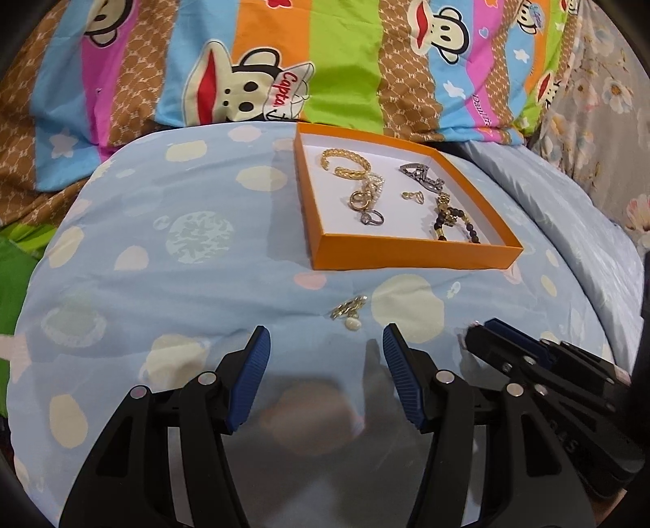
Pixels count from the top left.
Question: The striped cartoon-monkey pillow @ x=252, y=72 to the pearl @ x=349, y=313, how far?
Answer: 38.7 centimeters

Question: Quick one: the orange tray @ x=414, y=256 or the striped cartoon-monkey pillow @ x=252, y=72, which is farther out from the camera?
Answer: The striped cartoon-monkey pillow

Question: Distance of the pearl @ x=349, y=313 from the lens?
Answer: 14.7 centimeters

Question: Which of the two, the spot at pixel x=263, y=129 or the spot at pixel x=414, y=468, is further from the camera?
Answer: The spot at pixel x=263, y=129

